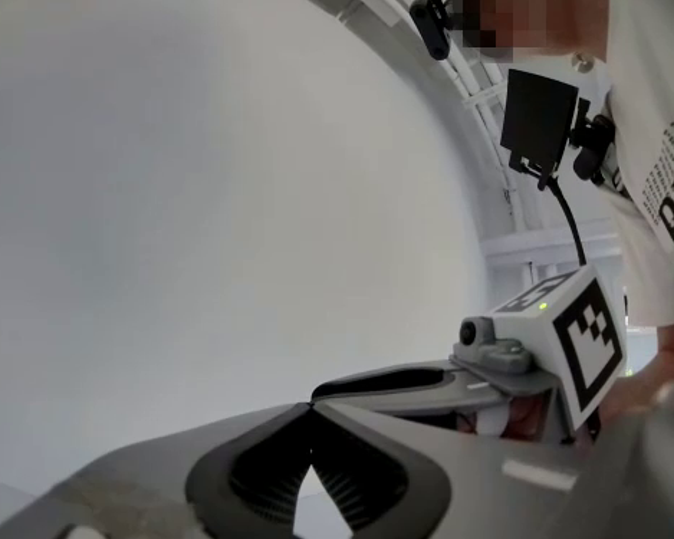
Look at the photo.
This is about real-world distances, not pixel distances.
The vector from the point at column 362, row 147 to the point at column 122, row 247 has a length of 27 in.
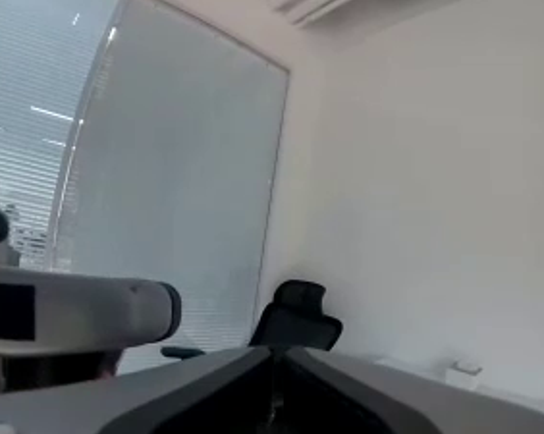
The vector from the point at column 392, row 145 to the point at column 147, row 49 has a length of 54 in.
